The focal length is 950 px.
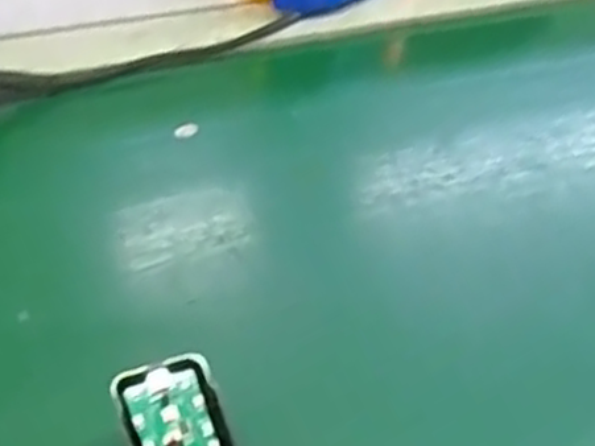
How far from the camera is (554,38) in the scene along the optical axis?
79.4cm

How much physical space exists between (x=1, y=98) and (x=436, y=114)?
1.126 feet

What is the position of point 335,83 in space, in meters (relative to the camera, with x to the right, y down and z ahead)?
(0.030, -0.108, 0.758)

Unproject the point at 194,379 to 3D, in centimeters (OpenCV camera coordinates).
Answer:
(-4.7, 7.1, 43.1)

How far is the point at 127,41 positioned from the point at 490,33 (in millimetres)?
295

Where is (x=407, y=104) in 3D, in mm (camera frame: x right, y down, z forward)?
(90, -96, 787)

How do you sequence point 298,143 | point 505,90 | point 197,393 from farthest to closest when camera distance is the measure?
point 505,90 > point 298,143 > point 197,393

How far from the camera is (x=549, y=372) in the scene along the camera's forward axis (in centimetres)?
65.6

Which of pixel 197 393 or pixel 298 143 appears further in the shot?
pixel 298 143

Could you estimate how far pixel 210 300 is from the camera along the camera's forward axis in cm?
69.6

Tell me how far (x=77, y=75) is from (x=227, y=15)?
0.406 feet

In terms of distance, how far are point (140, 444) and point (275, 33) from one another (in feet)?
1.234

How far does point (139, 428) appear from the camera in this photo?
416 millimetres

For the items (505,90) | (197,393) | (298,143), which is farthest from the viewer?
(505,90)

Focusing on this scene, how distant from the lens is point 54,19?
2.243 ft

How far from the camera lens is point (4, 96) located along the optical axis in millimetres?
640

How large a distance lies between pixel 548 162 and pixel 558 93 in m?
0.189

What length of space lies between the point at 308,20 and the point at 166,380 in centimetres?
37.1

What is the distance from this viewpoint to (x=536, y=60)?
2.605 feet

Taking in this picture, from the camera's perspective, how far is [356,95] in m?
0.773

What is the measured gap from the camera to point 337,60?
2.487 ft
